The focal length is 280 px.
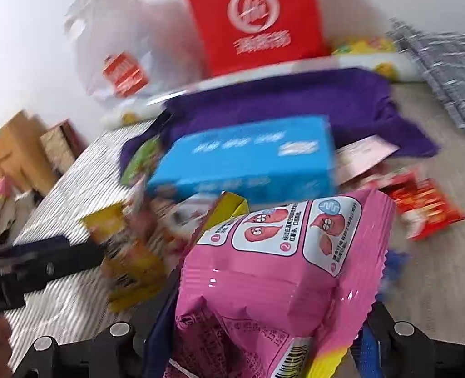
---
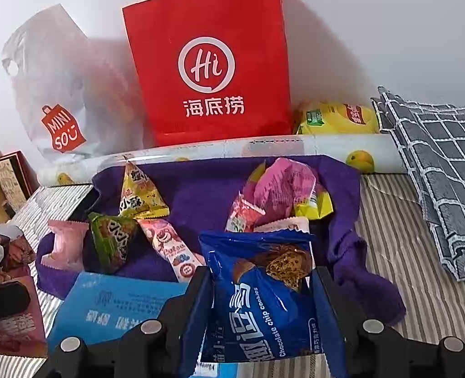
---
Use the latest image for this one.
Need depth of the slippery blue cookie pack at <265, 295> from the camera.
10.2 centimeters

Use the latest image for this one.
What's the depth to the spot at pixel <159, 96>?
41.4 centimeters

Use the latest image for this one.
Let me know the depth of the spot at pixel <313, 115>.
42.1 centimeters

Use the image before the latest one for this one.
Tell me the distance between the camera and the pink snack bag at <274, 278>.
7.1 centimeters

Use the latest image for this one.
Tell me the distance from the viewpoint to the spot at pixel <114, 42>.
45.9 centimeters

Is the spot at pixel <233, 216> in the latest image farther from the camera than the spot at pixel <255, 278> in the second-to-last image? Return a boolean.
True

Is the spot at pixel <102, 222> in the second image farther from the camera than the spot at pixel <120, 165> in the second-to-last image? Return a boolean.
False

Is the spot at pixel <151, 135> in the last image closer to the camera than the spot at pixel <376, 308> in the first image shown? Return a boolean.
False

